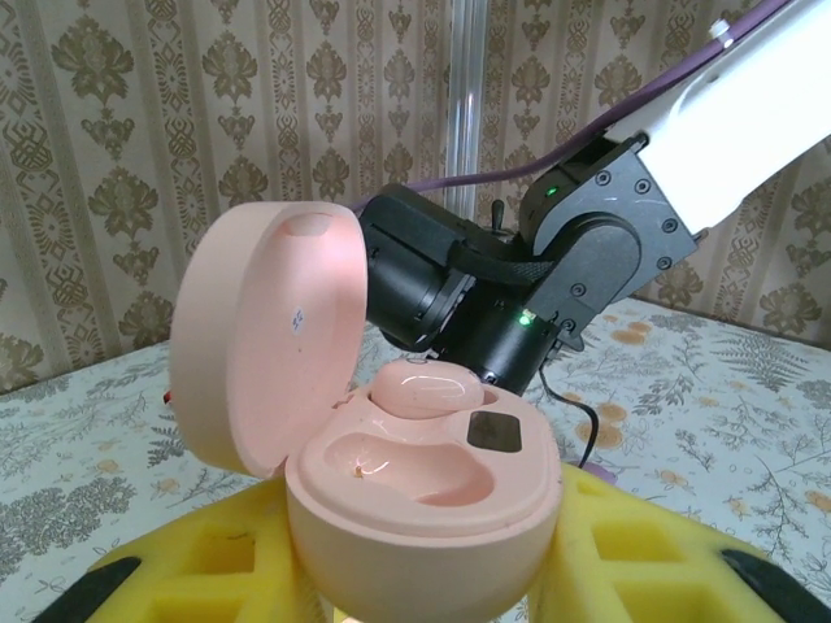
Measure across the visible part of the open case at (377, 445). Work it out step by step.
Physical size ≈ 5.9 cm
Opposite edges: (195, 253), (521, 597)
Size in the image = √((521 − 195)² + (597 − 253)²) = 474 px
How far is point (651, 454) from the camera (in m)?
0.421
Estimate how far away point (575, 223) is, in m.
0.221
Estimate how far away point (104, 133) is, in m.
0.497
